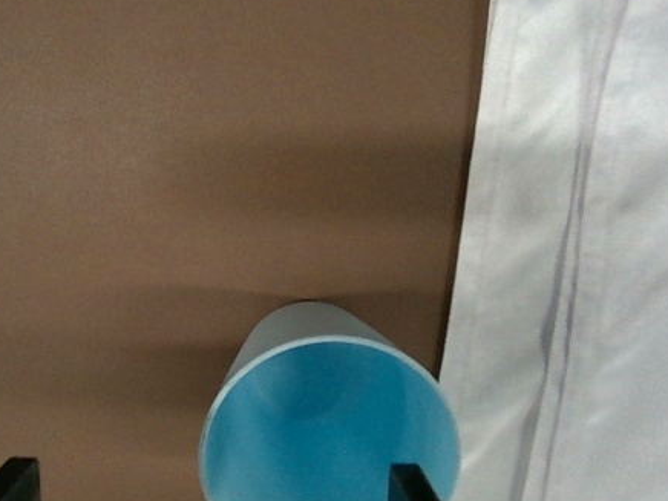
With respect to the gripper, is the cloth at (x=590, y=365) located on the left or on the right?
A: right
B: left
A
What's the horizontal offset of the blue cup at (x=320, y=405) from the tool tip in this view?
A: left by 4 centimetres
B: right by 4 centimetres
B
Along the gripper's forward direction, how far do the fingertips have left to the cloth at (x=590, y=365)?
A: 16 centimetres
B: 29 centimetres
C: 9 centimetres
C
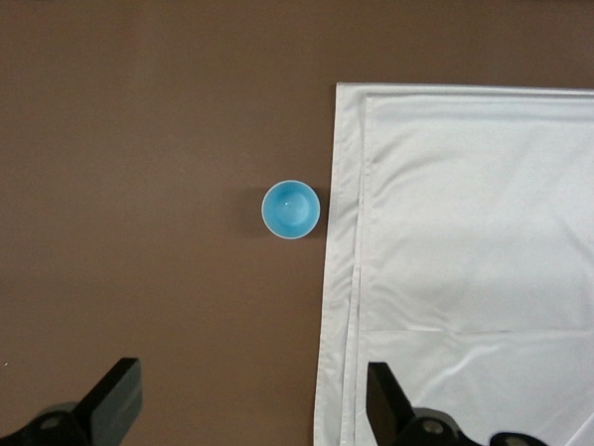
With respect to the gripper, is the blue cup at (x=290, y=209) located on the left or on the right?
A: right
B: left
A
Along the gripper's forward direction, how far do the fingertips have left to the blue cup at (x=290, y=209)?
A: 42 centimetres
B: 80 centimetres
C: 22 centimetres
A
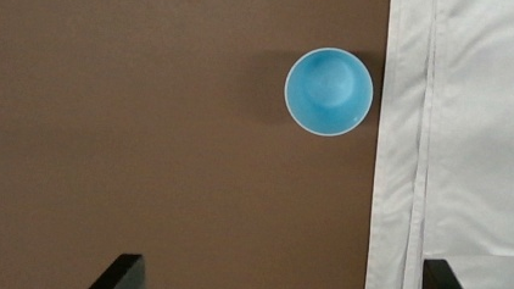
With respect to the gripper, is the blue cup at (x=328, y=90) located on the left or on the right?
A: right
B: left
A
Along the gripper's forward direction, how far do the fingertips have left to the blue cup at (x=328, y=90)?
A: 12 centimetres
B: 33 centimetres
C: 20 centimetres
B
